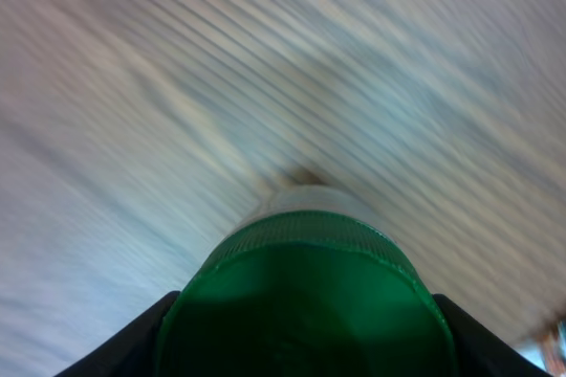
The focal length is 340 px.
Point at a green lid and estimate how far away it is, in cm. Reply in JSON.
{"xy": [305, 303], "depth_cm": 7.0}
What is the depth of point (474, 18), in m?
0.179
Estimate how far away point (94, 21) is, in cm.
17.7
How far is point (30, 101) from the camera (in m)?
0.184
